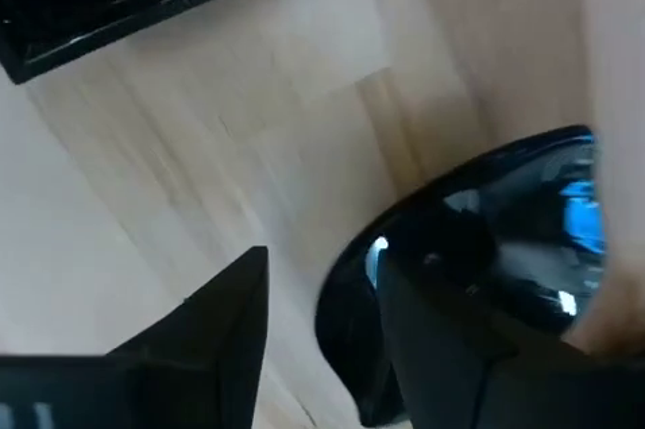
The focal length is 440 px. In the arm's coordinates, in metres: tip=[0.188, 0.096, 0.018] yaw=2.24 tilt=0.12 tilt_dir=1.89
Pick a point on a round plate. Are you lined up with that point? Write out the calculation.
Round plate: at (491, 259)
Going straight down, the gripper lands at: (315, 226)
Error right in the image ≈ 0.048 m
Error up in the image ≈ -0.005 m
Image right, in the arm's axes = (cos(yaw), sin(yaw)) = (cos(2.24), sin(2.24)) = (-0.620, 0.784)
Image up, in the arm's axes = (-sin(yaw), cos(yaw)) = (-0.784, -0.620)
Move = error right × image right + error up × image up = 0.048 × (-0.620, 0.784) + (-0.005) × (-0.784, -0.620) = (-0.026, 0.041) m
Target = tip + move = (0.188, 0.096) + (-0.026, 0.041) = (0.162, 0.137) m
Distance to move = √((-0.026)² + 0.041²) = 0.049 m
Lined up (within 0.02 m)? 0.049 ≥ 0.02, so no
